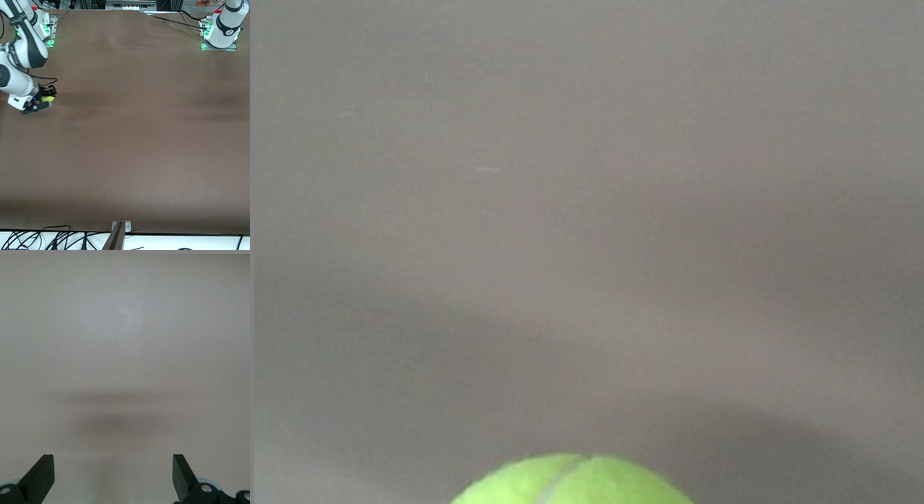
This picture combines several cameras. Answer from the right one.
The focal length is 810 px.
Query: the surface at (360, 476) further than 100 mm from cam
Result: yes
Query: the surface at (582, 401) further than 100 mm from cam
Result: yes
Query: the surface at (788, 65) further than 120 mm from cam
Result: yes
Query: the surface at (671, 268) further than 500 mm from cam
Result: no
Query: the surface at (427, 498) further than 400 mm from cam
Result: no
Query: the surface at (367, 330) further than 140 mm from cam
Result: yes
